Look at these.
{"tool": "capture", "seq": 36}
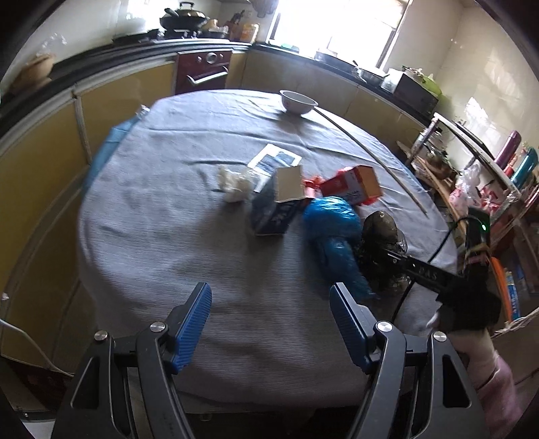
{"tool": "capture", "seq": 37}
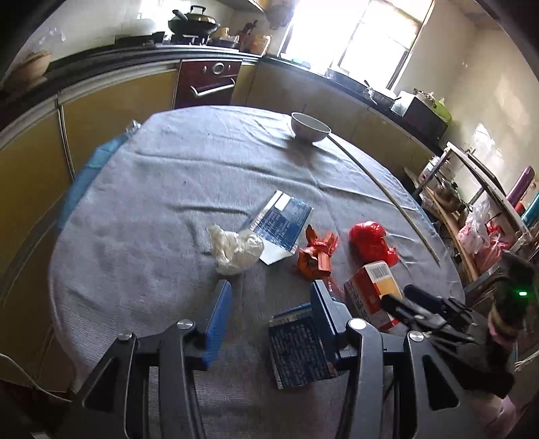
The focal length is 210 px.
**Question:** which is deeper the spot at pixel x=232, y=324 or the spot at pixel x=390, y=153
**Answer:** the spot at pixel x=390, y=153

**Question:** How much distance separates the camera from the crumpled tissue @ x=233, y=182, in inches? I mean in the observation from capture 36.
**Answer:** 9.9 inches

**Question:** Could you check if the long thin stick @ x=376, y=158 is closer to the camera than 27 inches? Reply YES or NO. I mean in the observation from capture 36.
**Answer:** YES

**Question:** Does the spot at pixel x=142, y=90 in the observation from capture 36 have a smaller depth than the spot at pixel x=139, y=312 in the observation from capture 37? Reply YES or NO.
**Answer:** NO

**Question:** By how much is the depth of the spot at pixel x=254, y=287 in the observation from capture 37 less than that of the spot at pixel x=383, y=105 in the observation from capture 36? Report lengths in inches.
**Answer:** 39.2 inches

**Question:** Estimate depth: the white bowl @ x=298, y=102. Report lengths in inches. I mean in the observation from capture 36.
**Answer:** 19.6 inches

